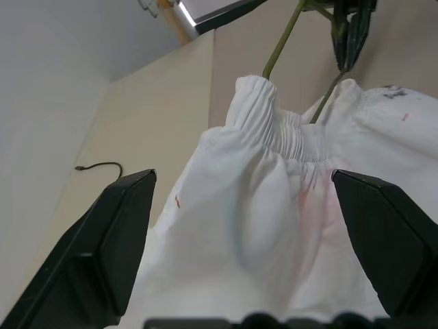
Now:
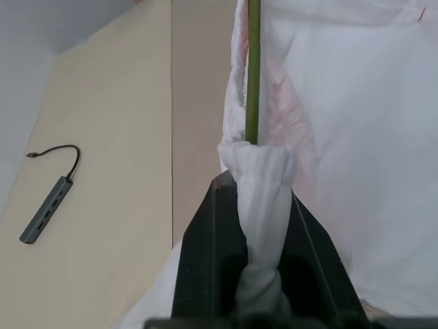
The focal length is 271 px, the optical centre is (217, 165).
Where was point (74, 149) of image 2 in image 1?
[118, 167]
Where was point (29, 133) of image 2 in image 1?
[79, 149]
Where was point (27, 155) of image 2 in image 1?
[75, 168]
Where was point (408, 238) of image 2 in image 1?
hidden
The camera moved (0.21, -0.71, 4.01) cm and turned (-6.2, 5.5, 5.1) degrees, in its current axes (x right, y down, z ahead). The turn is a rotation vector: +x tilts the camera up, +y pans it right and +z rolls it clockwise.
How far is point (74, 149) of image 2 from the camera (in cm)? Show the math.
In image 1: (118, 167)
Lens distortion: small
With the camera's turn undone = (118, 167) rotated by (6.2, -5.5, -5.1) degrees = (86, 147)
Shift in x = 86 − 74 = 12 px
Pixels from centre = 86 − 217 = -131 px
Depth = (focal length × move right − pixels from centre × move ahead) ÷ shift = (271 × 0.21 − (-131) × 4.01) ÷ 12 = (56.91 − (-525.31)) ÷ 12 = 582.22 ÷ 12 = 48.5 cm
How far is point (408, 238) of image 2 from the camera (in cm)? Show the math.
In image 1: hidden, so can't triangulate
Depth by eye ≈ 19.2 cm
